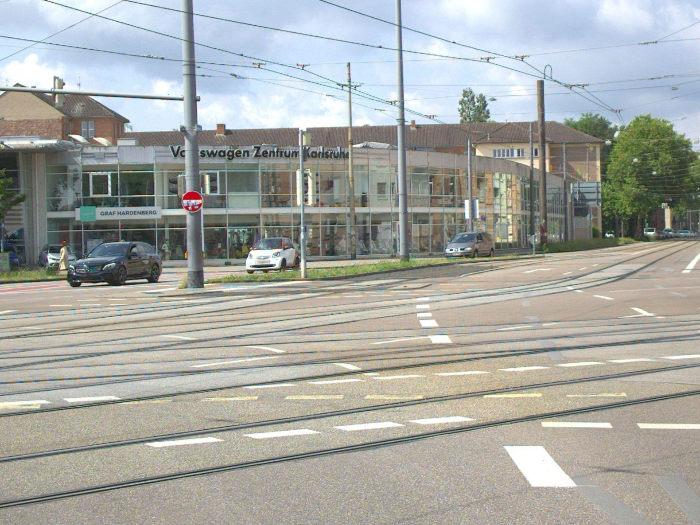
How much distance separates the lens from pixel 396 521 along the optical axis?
768 centimetres

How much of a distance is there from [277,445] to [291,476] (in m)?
1.33

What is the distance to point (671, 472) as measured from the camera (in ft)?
30.0

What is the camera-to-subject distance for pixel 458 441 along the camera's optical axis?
1041 centimetres

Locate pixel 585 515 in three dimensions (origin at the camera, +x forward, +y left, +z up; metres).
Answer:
(7.83, -1.21, -1.30)

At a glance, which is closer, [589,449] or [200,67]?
[589,449]

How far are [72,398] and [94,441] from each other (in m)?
2.90

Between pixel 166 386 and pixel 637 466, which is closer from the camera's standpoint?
pixel 637 466

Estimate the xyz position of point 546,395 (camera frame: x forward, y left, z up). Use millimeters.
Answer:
(13084, -1688, -1140)

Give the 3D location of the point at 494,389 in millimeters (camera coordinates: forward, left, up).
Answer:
(13661, -1297, -1137)

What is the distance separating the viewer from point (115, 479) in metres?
8.95

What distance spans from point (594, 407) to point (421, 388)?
210 centimetres

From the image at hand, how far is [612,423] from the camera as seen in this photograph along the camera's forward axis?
11308 millimetres

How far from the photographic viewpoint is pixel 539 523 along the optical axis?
7612 mm

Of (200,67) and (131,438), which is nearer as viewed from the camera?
(131,438)

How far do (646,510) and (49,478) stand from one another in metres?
3.53

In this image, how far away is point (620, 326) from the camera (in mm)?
22029

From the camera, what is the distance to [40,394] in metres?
14.1

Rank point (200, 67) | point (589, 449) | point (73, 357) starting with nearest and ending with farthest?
point (589, 449)
point (73, 357)
point (200, 67)

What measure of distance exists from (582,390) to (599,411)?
4.97 feet

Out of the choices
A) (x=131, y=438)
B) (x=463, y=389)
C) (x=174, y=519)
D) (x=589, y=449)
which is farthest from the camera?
(x=463, y=389)

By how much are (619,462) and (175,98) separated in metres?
34.3

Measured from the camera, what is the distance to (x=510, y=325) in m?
22.9
